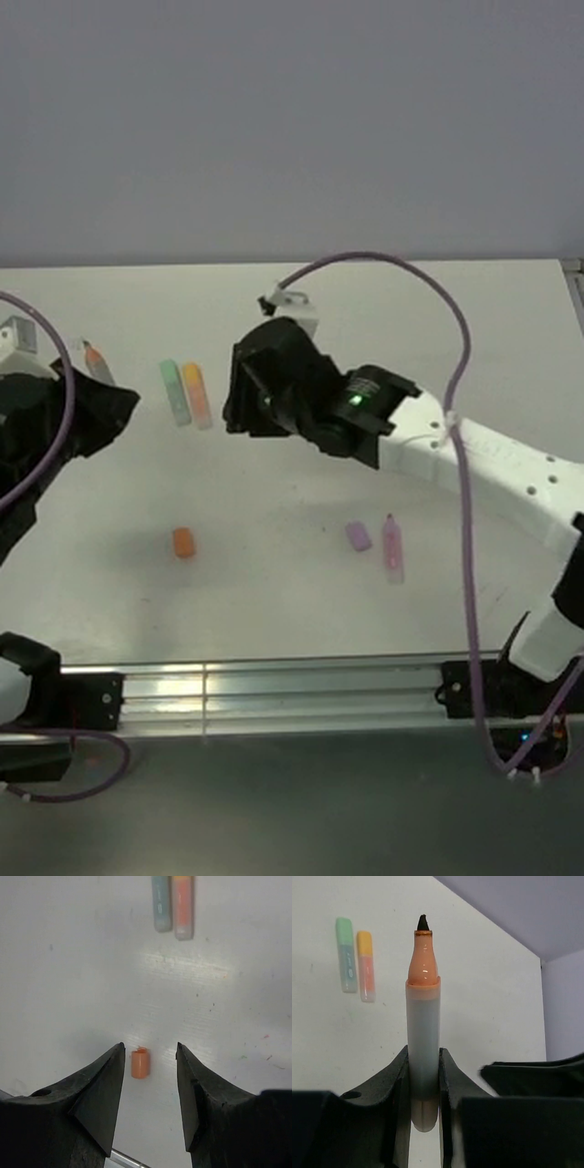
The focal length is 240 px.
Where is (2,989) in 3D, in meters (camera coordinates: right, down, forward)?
(-0.293, -0.067, 0.500)

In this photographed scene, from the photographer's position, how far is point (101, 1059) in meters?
0.120

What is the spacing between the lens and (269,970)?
290 mm

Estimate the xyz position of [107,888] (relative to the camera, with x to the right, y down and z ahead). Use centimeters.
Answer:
(-6.1, -21.2, 38.0)

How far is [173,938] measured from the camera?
1.113ft

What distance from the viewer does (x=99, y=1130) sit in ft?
0.304

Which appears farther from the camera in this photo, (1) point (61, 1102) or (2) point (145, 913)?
(2) point (145, 913)

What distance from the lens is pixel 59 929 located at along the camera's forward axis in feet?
1.400

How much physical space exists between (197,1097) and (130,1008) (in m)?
0.308

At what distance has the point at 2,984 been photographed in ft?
1.640

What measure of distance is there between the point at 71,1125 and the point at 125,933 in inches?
13.70

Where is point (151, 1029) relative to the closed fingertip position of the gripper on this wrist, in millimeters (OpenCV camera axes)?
(6, -6, 214)

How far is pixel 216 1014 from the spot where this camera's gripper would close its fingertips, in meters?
0.197

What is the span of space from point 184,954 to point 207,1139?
30.5 cm

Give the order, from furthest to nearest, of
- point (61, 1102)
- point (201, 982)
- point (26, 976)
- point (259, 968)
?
point (26, 976), point (201, 982), point (259, 968), point (61, 1102)

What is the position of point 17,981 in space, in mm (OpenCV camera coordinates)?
(-253, -79, 481)

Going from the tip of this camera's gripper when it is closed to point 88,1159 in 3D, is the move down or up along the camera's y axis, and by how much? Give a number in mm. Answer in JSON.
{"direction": "down", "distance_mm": 29}

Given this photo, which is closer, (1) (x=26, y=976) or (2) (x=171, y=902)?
(2) (x=171, y=902)

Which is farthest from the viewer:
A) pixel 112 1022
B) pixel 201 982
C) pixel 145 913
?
pixel 112 1022

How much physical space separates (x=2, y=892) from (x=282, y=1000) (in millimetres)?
542

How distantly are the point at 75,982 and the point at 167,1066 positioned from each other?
0.697 ft

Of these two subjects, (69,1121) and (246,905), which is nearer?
(69,1121)

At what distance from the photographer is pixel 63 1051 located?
440mm

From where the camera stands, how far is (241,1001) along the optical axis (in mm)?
306

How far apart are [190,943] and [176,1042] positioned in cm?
14.1

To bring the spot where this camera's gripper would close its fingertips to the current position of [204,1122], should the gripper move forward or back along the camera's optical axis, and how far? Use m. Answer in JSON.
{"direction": "back", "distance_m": 0.086}

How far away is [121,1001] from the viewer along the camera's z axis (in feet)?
1.253
